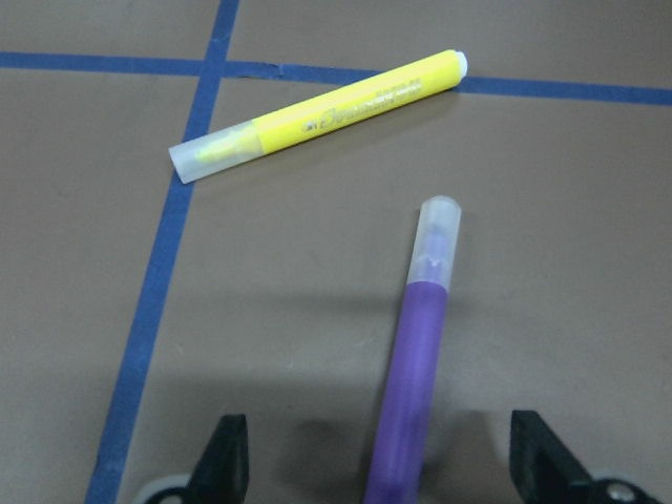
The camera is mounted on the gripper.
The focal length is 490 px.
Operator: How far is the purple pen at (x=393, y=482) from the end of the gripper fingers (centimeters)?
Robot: ~1.7 centimetres
